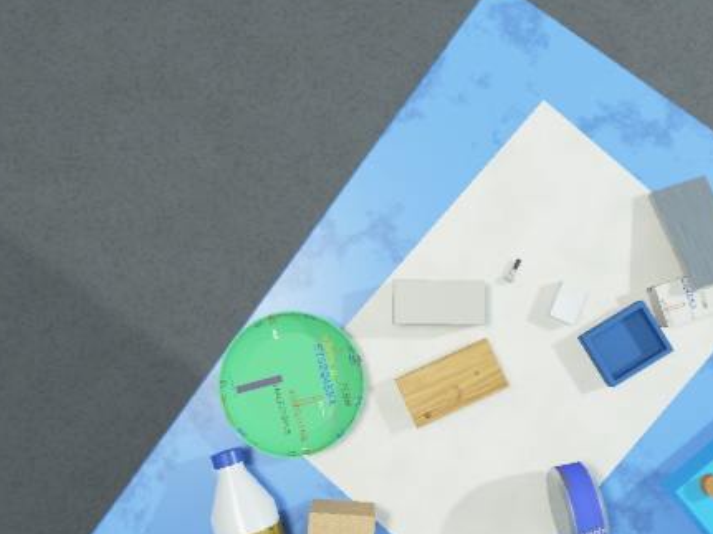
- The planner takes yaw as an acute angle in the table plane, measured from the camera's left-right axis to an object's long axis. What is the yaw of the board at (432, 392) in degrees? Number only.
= 24
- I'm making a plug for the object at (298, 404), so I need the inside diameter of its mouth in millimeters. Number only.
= 140
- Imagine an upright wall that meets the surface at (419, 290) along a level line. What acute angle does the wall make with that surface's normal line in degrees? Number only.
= 0
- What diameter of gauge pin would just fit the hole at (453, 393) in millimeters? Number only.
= 18
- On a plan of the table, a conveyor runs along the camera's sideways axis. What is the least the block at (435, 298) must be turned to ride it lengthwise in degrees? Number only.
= 1
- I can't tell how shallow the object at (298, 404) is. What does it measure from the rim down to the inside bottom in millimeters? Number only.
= 20
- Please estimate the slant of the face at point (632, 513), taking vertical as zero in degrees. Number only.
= 90
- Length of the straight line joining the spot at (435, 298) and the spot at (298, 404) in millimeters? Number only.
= 174
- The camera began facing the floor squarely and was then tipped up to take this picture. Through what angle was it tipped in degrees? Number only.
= 5
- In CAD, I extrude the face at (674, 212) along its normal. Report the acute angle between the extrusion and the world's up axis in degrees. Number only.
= 16
